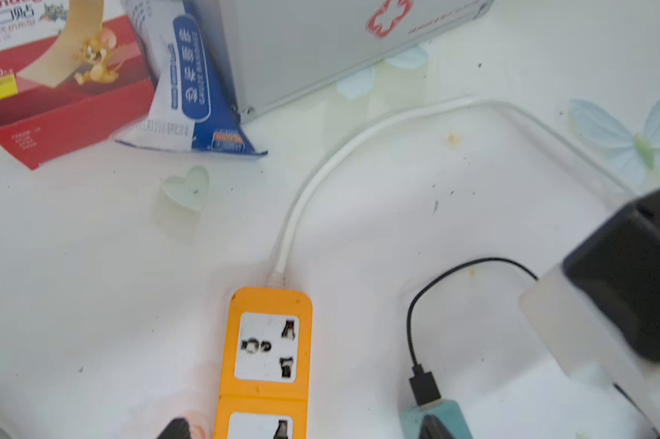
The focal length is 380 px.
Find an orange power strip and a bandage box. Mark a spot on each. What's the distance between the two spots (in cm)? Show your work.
Orange power strip: at (260, 428), depth ~ 20.3 cm
Bandage box: at (64, 87), depth ~ 24.7 cm
Difference across the image ~ 22.8 cm
Depth difference = 24.7 - 20.3 = 4.4 cm
Total distance = sqrt(difference across the image**2 + depth difference**2) = sqrt(22.8**2 + 4.4**2) = 23.2 cm
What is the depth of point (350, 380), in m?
0.241
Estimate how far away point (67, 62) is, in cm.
25.3
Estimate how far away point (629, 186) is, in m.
0.301
